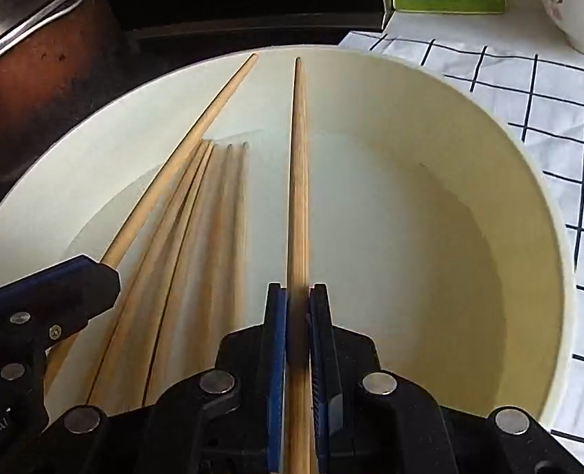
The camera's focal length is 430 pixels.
Operator: Which is the more distant of the bowl seen at (500, 257) and the surface at (464, 49)?
Robot: The surface at (464, 49)
Operator: I'd like to know which is nearer the camera: the surface at (571, 445) or the surface at (240, 190).
Robot: The surface at (571, 445)
Operator: Depth to the surface at (171, 151), please.
Robot: ~28.1 centimeters
Operator: Less than 10 centimeters between the lens and the surface at (394, 427)? (yes/no)
Robot: Yes
Operator: Tell me how far it is between the surface at (240, 190) and the bowl seen at (500, 257).
Robot: ~14.6 centimeters
Operator: how far away is the surface at (327, 134) from the camera in this shot
Robot: ~25.6 centimeters
